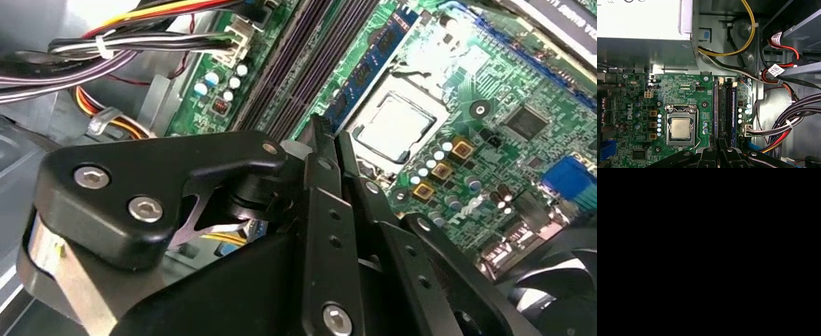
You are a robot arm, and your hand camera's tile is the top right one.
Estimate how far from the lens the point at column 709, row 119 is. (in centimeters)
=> 23.0cm
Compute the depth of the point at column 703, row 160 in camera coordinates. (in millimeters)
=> 88mm
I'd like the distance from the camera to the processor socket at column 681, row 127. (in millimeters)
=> 222mm
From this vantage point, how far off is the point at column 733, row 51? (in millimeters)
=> 245mm
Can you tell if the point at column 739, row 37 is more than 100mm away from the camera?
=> yep
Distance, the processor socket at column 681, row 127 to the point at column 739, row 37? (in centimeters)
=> 18.4cm
